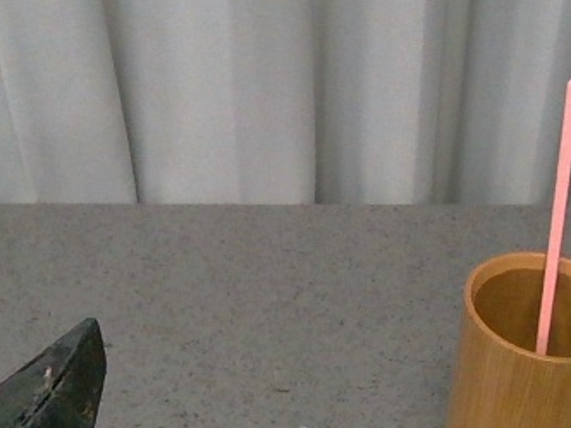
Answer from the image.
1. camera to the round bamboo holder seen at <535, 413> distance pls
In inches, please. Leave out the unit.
12.8
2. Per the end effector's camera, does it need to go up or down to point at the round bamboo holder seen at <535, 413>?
down
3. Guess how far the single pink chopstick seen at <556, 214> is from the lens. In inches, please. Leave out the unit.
14.2
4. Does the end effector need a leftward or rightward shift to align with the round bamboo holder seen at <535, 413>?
right
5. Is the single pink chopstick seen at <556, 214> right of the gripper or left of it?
right
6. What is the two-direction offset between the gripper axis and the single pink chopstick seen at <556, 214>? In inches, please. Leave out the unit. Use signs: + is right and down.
(4.6, 4.9)
